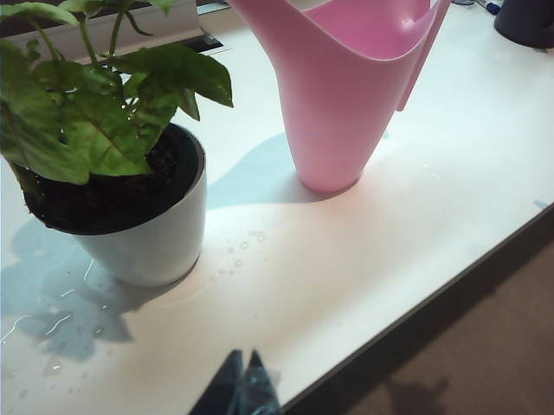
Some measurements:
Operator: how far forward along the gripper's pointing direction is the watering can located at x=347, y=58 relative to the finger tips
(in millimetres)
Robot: 264 millimetres
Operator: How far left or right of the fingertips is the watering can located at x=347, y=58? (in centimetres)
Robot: right by 5.6 centimetres
